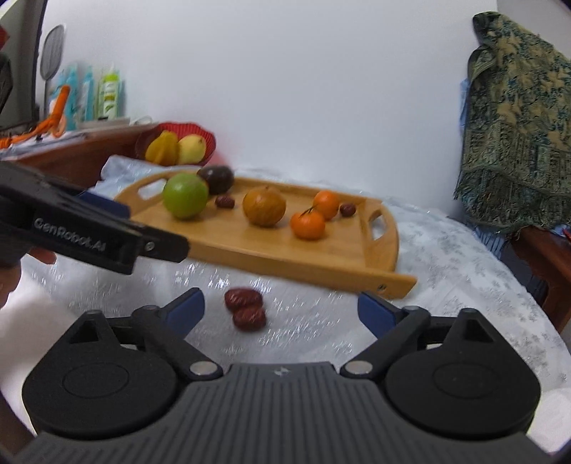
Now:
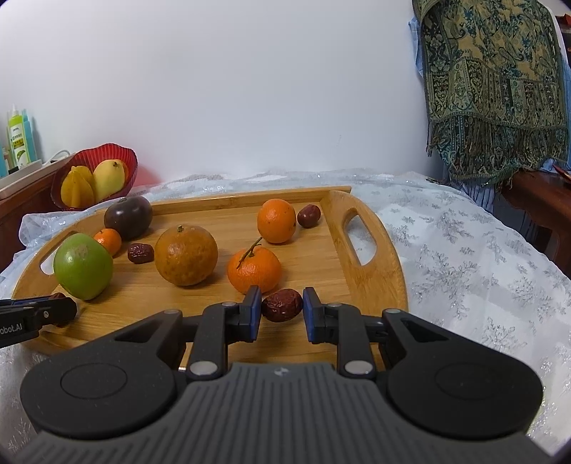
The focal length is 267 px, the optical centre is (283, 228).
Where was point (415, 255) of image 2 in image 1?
[414, 251]
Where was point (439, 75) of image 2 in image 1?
[478, 132]
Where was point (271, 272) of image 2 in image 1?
[319, 227]
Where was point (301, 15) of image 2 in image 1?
[374, 59]
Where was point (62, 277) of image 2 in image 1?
[168, 199]
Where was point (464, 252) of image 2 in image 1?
[452, 260]
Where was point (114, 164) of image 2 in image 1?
[200, 140]
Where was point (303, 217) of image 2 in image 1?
[344, 208]
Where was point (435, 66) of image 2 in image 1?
[475, 124]
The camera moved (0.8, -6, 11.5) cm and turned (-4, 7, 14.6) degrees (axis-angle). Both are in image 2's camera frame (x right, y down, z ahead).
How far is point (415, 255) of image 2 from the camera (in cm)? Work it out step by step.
In image 1: (414, 251)
Lens distortion: too large to triangulate
Depth by eye: about 23.7 cm
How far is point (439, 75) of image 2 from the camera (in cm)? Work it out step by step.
In image 1: (478, 132)
Lens distortion: too large to triangulate
Depth by eye: about 47.9 cm
